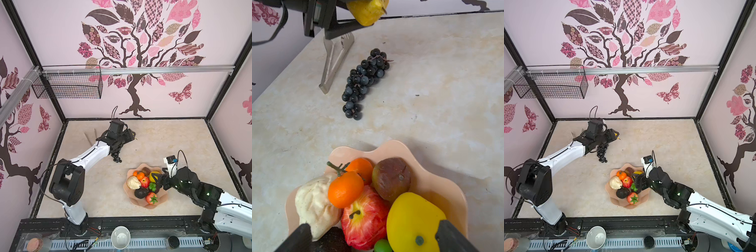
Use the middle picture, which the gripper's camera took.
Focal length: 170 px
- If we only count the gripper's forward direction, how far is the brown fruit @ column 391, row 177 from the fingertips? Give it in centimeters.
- around 9.7 cm
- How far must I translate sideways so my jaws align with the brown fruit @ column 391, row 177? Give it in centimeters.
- right by 2.4 cm
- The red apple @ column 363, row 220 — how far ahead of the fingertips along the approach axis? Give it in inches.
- around 2.8 in
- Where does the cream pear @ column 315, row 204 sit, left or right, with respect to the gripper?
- left
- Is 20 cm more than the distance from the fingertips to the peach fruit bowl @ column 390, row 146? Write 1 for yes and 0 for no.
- 1
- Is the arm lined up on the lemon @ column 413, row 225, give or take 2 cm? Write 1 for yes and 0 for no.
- 0
